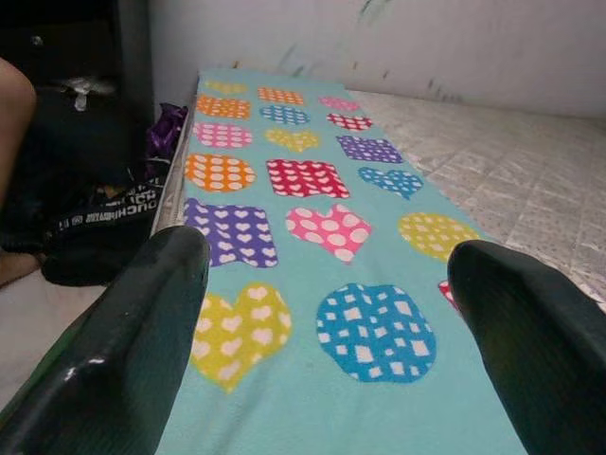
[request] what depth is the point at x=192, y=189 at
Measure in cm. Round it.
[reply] That's 56 cm.
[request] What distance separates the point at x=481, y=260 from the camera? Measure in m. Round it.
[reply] Its depth is about 0.09 m.
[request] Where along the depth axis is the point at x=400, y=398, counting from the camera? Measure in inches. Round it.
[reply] It's 13 in away.
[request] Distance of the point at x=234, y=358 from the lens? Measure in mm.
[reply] Around 328 mm.
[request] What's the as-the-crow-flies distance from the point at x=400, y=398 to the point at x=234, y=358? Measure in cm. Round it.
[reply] Best guess: 14 cm.
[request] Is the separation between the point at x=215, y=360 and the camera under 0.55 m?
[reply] Yes.
